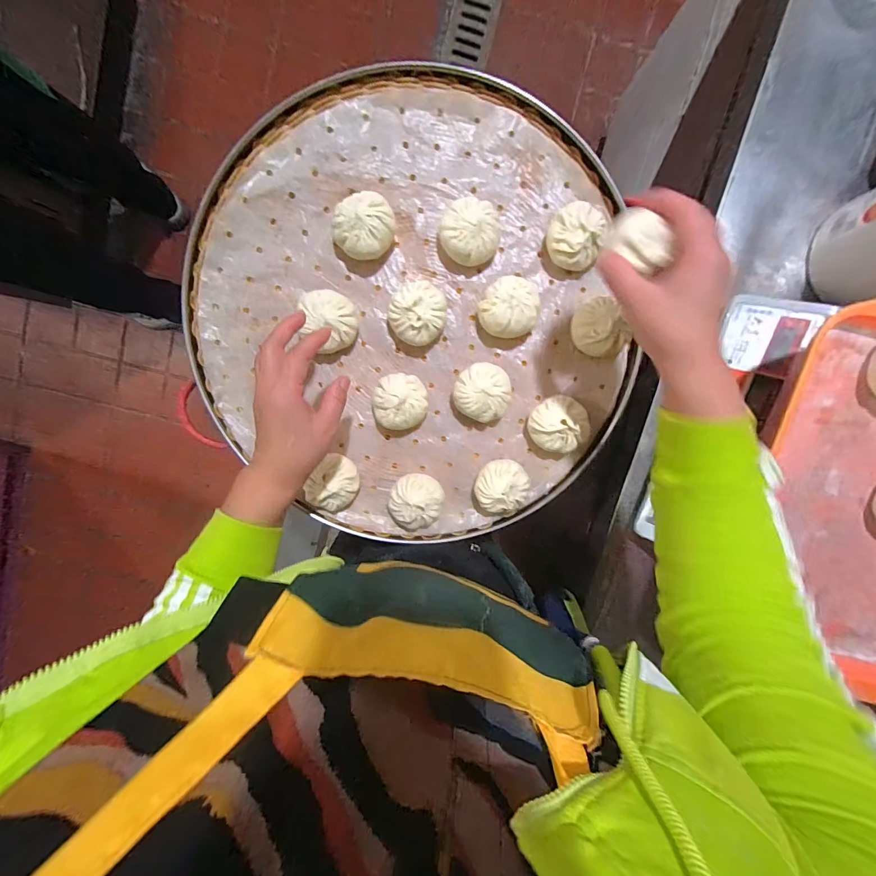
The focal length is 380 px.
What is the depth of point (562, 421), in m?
0.433
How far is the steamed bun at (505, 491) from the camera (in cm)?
46.8
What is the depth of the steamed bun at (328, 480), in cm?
46.7
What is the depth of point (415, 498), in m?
0.442
